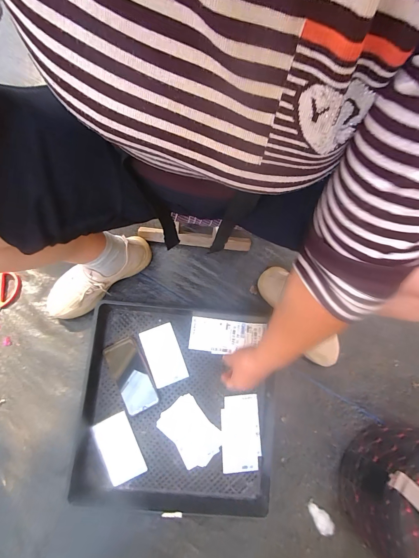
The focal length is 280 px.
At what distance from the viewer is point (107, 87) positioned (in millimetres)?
193

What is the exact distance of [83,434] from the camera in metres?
0.60

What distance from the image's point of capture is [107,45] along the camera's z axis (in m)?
0.17

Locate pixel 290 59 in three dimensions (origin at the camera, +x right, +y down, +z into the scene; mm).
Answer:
(45, -122, 158)

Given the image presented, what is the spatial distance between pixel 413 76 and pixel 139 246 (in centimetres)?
57.5

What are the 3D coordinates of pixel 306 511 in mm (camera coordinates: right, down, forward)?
(210, 502, 611)

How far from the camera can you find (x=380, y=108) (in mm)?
166

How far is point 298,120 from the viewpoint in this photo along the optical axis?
18.2 cm

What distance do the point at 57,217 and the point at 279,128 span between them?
267 mm

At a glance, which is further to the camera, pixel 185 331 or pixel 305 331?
pixel 185 331

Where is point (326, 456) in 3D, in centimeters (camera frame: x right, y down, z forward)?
(26.6, 40.6, 64.5)

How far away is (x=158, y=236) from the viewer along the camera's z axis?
70.2 cm

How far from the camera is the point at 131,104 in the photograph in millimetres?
197

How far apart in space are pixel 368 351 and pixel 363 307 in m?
0.50

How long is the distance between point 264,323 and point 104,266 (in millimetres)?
383

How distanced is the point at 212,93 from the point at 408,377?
778 millimetres

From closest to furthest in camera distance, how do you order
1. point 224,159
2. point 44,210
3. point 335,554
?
1. point 224,159
2. point 44,210
3. point 335,554

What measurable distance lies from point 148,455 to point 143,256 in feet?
1.44

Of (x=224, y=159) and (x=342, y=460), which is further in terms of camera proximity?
(x=342, y=460)

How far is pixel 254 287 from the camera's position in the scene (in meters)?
0.69

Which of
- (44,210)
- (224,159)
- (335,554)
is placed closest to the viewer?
(224,159)

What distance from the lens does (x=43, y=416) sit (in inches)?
24.35
